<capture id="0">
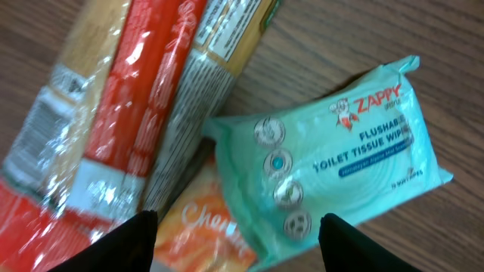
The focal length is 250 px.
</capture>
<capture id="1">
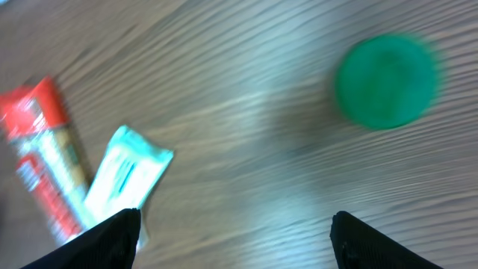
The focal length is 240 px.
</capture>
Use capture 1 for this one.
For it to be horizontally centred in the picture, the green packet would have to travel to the right.
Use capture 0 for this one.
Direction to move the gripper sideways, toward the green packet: right.
